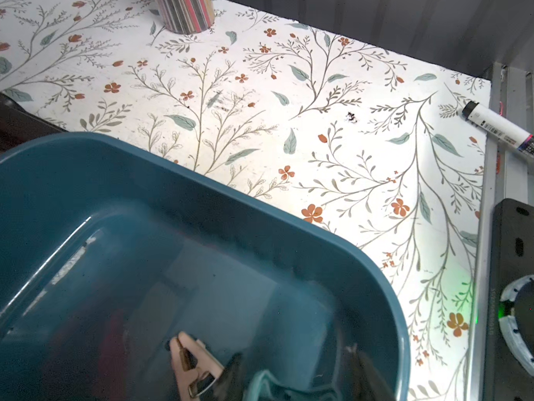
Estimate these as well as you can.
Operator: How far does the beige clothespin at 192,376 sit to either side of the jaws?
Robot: left: 2.4 inches
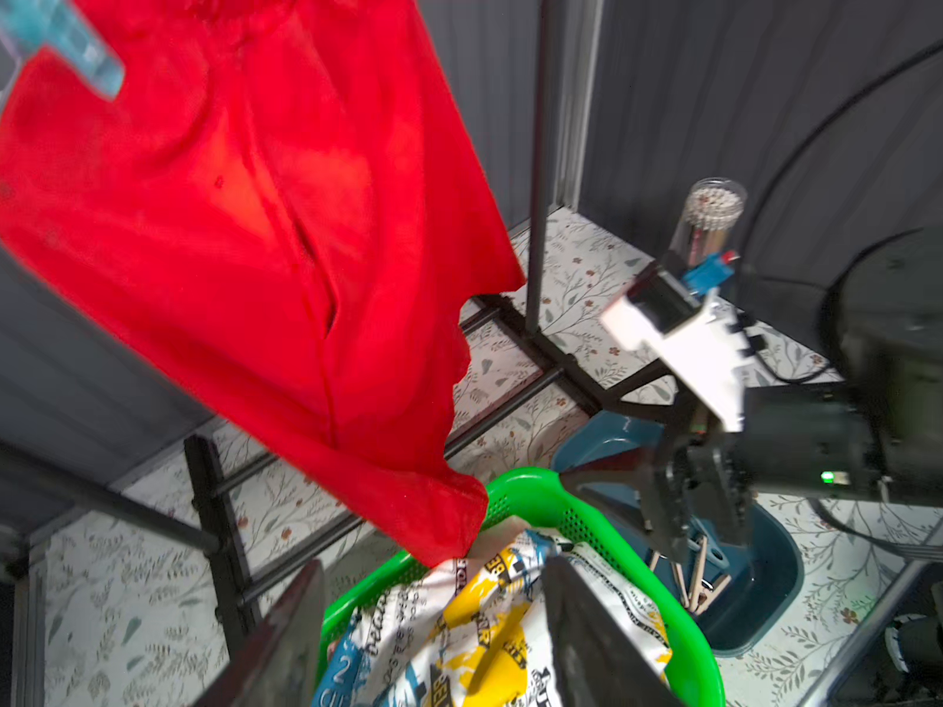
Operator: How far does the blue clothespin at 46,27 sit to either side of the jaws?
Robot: left: 4.8 inches
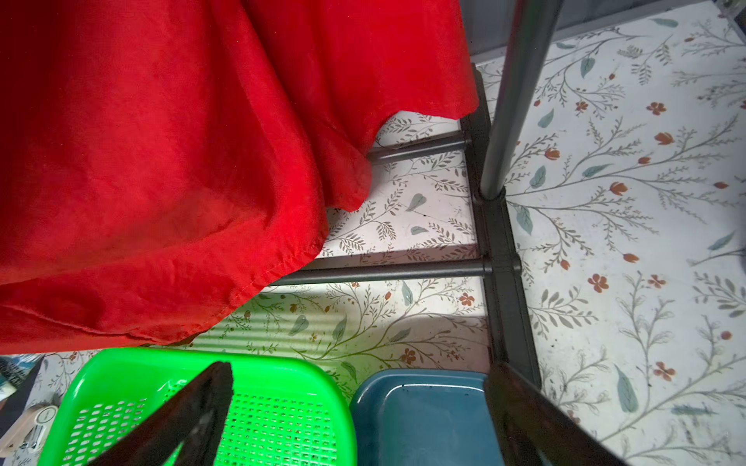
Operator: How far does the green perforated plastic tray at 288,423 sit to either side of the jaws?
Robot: left: 3.5 inches
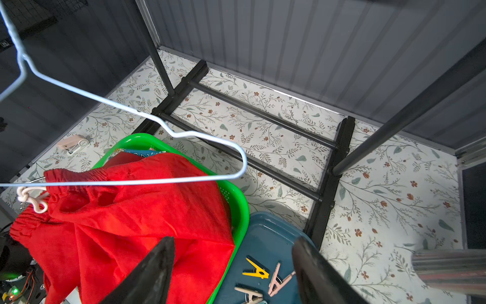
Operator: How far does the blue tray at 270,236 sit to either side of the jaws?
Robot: right: 3.2 inches
